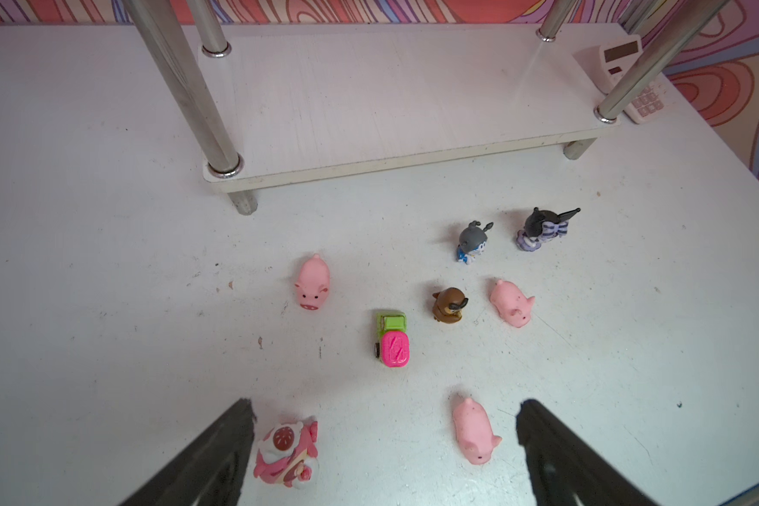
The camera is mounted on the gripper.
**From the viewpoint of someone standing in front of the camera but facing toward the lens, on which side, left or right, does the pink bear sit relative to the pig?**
right

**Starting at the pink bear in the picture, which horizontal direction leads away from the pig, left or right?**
left

